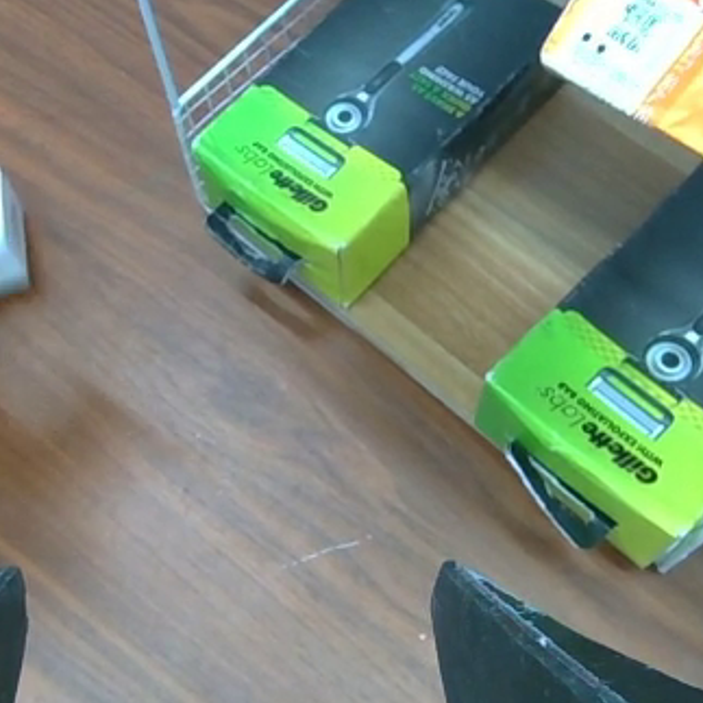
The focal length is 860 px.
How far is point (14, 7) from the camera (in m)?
0.549
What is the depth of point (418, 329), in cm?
42.1
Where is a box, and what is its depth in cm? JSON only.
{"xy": [360, 131], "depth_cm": 39.8}
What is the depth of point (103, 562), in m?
0.426
